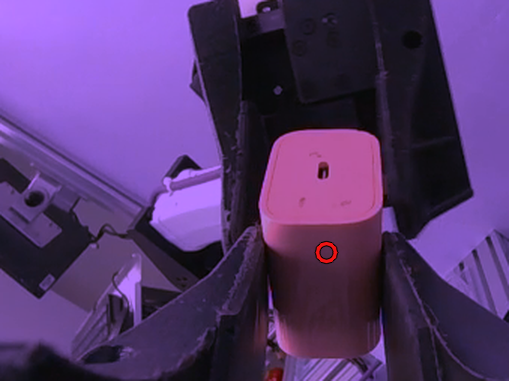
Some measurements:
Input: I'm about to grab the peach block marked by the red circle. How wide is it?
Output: Probably around 0.025 m.
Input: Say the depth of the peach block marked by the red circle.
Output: I'd say 0.127 m.
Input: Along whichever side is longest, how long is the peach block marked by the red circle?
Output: It comes to about 0.057 m.
